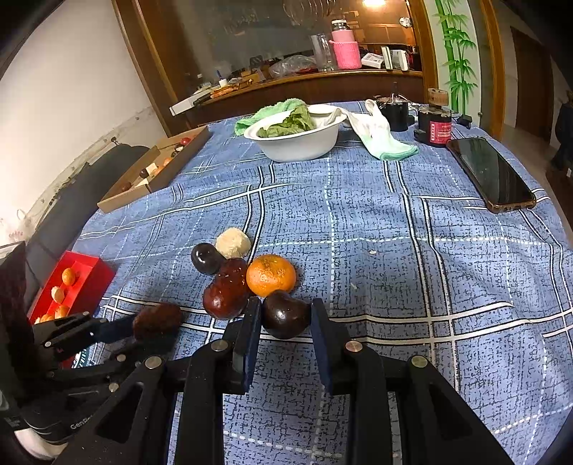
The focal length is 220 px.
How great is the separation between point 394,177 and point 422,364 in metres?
0.21

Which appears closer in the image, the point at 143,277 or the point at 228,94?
the point at 143,277

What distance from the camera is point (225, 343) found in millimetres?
79

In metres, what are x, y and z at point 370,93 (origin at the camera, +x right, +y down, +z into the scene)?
(0.269, -0.476, 0.519)

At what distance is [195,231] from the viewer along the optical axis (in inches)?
9.38

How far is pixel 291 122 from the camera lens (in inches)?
11.24

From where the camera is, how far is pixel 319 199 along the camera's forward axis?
0.19 meters

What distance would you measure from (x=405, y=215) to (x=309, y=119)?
213 mm

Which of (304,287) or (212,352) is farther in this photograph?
(304,287)

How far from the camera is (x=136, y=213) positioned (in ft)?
1.10

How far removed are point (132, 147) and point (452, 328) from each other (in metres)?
1.53

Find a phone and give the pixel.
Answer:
[494, 175]

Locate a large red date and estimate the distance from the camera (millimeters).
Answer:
(227, 295), 140 millimeters

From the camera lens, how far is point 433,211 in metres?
0.14

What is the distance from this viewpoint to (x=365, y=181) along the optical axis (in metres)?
0.22

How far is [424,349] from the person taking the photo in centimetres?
10.1

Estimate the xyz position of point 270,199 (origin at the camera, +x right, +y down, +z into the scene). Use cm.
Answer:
(-1.3, -4.9, 22.4)

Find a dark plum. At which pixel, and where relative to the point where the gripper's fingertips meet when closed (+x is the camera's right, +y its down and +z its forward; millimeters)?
(287, 318), offset (1, 0, -21)

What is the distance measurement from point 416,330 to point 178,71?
1.44m

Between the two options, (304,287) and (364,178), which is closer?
(304,287)
